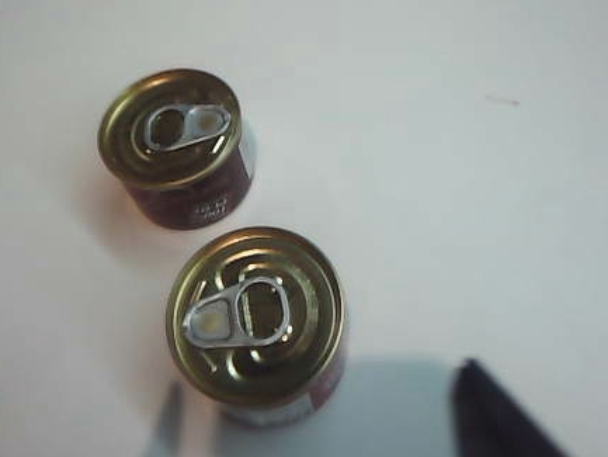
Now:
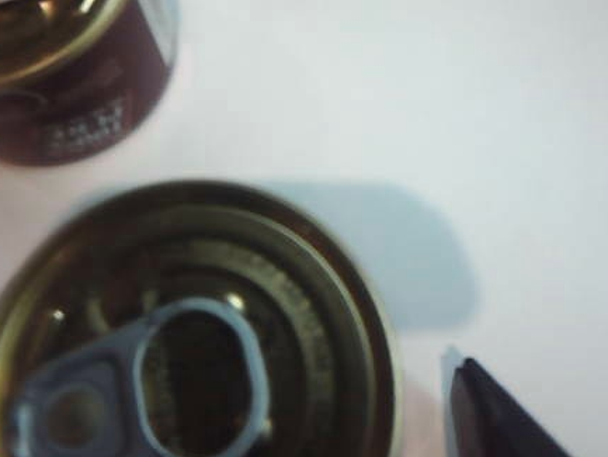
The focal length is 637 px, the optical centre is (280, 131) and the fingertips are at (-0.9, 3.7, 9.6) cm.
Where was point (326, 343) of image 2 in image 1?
[316, 297]
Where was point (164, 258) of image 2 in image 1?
[249, 260]
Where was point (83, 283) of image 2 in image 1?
[214, 269]
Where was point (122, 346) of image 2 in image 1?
[230, 295]
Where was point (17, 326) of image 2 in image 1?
[186, 286]
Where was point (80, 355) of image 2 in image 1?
[212, 298]
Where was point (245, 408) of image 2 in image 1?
[280, 321]
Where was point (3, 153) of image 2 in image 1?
[166, 222]
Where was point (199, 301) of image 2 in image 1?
[263, 278]
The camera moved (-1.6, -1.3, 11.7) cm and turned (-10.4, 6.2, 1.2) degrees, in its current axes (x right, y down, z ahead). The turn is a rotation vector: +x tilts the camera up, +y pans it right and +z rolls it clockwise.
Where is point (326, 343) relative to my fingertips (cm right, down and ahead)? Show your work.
In image 1: (316, 297)
Lens distortion: small
Without the rotation = (316, 297) rotated by (10.4, -6.2, -1.2) degrees = (249, 178)
Shift in y = 178 - 343 = -165 px
Pixels from centre = 178 - 131 = 47 px
Depth = (focal length · move down - pixels from centre · move ahead) / shift = (637 · (-1.3) - 47 · 11.7) / (-165) = (-828.1 - 549.9) / (-165) = -1378 / (-165) = 8.4 cm
Right of the camera = (x - centre x) · depth / focal length = (326 - 280) · 8.4 / 637 = 0.6 cm
Down from the camera = (y - centre y) · depth / focal length = (343 - 131) · 8.4 / 637 = 2.8 cm
From the fingertips = (right, down, depth) - fingertips = (0.6, 2.8, 8.4) - (-0.9, 3.7, 9.6) = (1.5, -0.9, -1.2) cm
Between the fingers? maybe
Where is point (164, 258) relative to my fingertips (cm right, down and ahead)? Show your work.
In image 1: (249, 260)
Lens distortion: small
Without the rotation = (249, 260) rotated by (10.4, -6.2, -1.2) degrees = (182, 145)
Shift in y = 145 - 258 = -113 px
Pixels from centre = 145 - 131 = 14 px
Depth = (focal length · move down - pixels from centre · move ahead) / shift = (637 · (-1.3) - 14 · 11.7) / (-113) = (-828.1 - 163.8) / (-113) = -991.9 / (-113) = 8.8 cm
Right of the camera = (x - centre x) · depth / focal length = (164 - 280) · 8.8 / 637 = -1.6 cm
Down from the camera = (y - centre y) · depth / focal length = (258 - 131) · 8.8 / 637 = 1.8 cm
From the fingertips = (right, down, depth) - fingertips = (-1.6, 1.8, 8.8) - (-0.9, 3.7, 9.6) = (-0.7, -1.9, -0.8) cm
Between the fingers? no
